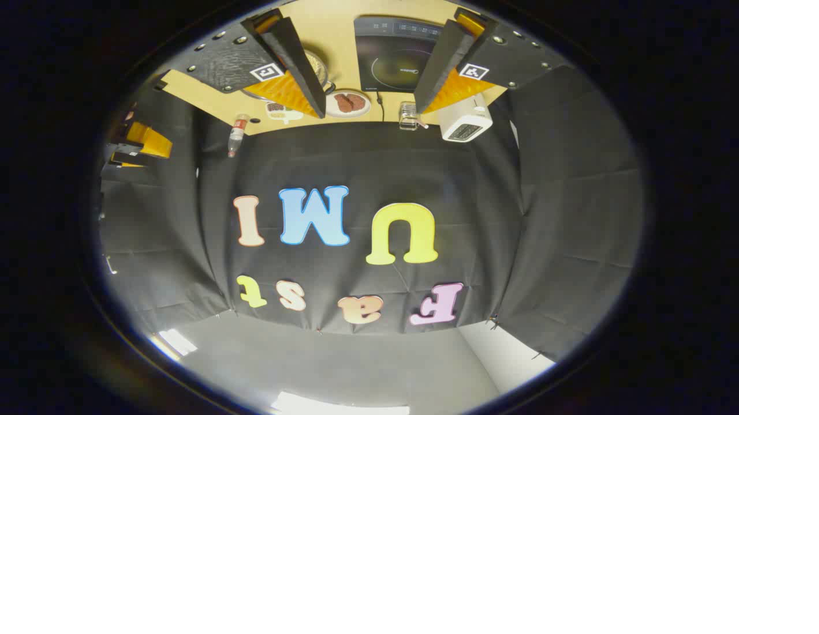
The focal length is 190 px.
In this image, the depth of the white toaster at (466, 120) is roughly 50.0 cm.
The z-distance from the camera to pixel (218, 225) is 94.6 cm.
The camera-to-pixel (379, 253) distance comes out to 90.2 cm.
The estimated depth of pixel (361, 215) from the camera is 91.7 cm.
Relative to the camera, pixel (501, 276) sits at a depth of 87.3 cm.
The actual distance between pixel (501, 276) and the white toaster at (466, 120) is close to 106.3 cm.
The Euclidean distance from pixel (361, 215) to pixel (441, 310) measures 85.0 cm.
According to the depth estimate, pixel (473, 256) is 88.4 cm from the camera.
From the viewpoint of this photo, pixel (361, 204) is 91.7 cm away.
